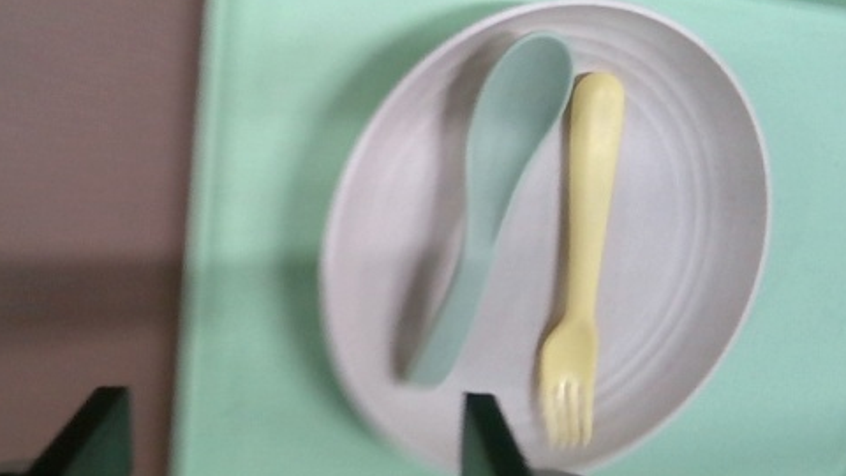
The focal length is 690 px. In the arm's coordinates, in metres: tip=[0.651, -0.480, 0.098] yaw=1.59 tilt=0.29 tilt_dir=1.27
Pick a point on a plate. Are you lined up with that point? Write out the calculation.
Plate: at (684, 210)
Going straight down, the gripper lands at: (239, 304)
Error right in the image ≈ 0.193 m
Error up in the image ≈ 0.022 m
Image right, in the arm's axes = (cos(yaw), sin(yaw)) = (cos(1.59), sin(1.59)) = (-0.019, 1.000)
Image up, in the arm's axes = (-sin(yaw), cos(yaw)) = (-1.000, -0.019)
Move = error right × image right + error up × image up = 0.193 × (-0.019, 1.000) + 0.022 × (-1.000, -0.019) = (-0.026, 0.193) m
Goal = tip + move = (0.651, -0.480) + (-0.026, 0.193) = (0.625, -0.287) m
Length of the move = √((-0.026)² + 0.193²) = 0.195 m
Lined up (within 0.02 m)? 0.195 ≥ 0.02, so no
